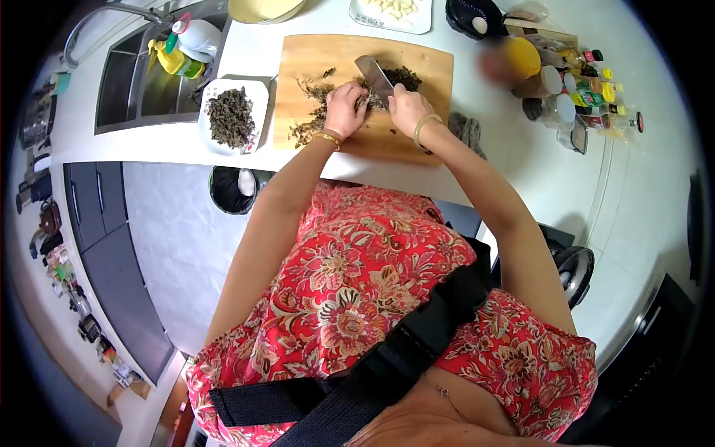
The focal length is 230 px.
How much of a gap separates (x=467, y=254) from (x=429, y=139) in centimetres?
20.1

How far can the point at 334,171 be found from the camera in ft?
1.722

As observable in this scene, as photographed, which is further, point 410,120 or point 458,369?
point 410,120

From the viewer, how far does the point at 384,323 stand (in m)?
0.151

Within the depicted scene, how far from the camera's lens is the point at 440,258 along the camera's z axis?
7.10 inches

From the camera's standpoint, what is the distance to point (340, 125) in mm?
412

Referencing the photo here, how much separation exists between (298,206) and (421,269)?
20.2 cm

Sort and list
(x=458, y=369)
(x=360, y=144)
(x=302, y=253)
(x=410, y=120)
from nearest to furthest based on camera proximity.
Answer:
(x=458, y=369) < (x=302, y=253) < (x=410, y=120) < (x=360, y=144)

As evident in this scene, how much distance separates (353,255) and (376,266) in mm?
21

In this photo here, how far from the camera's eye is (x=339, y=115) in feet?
1.316

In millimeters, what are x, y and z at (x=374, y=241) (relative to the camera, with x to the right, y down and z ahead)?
(16, 14, 199)

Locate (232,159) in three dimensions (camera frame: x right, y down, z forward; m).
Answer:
(-0.302, -0.162, 0.488)

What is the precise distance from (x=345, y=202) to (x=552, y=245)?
2.876 feet

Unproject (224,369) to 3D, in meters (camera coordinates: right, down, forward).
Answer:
(-0.097, 0.107, 0.124)

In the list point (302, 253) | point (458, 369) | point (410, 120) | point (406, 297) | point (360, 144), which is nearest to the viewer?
point (458, 369)

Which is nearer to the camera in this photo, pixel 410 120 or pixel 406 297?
pixel 406 297

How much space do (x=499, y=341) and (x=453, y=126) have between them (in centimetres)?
48.9

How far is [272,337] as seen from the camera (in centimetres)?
14.0

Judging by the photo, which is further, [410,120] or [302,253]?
[410,120]

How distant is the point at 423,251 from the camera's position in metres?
0.187

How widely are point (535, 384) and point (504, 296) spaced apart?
0.299 ft

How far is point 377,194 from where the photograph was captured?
0.417m

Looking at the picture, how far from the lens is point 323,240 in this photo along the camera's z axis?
0.656 ft
